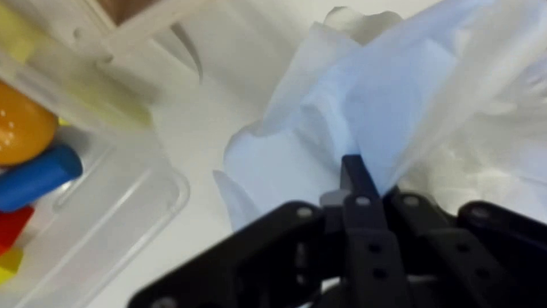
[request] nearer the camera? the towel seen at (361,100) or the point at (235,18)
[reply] The towel seen at (361,100).
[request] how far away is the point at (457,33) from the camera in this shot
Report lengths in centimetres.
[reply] 13.9 centimetres.
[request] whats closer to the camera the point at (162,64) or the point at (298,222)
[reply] The point at (298,222).
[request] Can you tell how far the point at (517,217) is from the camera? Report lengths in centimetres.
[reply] 11.7 centimetres.
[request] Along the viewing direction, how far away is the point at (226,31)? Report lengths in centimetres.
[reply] 31.5 centimetres.
